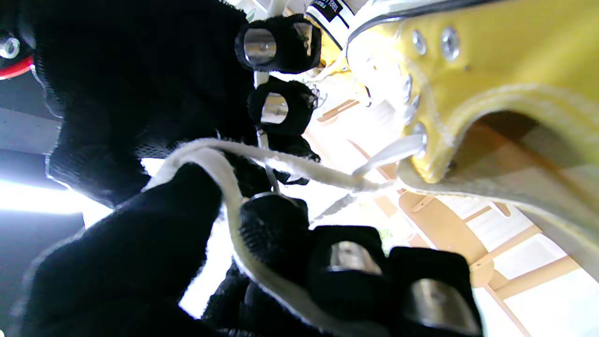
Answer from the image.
Where along the depth axis is the surface at [161, 43], counting from the camera? (Unit: inches) -> The surface at [161, 43] sits about 4.2in away.
For this image, is the surface at [503, 248] less than 7in away from the camera? (yes/no) -> no
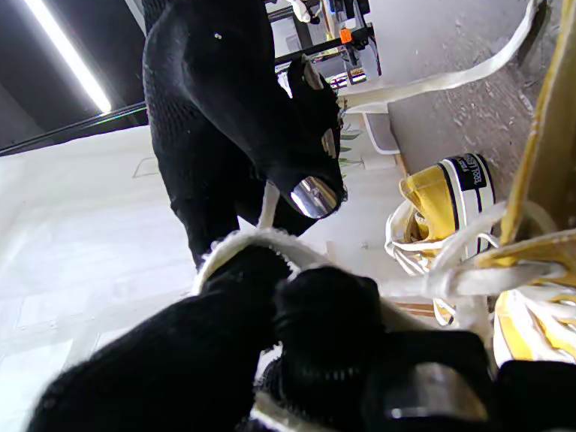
Where along the depth axis is the surface at [91, 197], counting from the camera? (Unit: inches) -> The surface at [91, 197] sits about 32.6in away.
For this image, is the surface at [205, 357] less than 1in away from the camera? (yes/no) -> no
